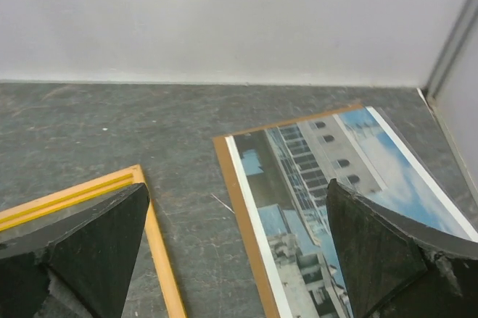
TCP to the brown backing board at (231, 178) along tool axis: 21.3 centimeters
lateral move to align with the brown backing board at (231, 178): left: 1.2 centimeters
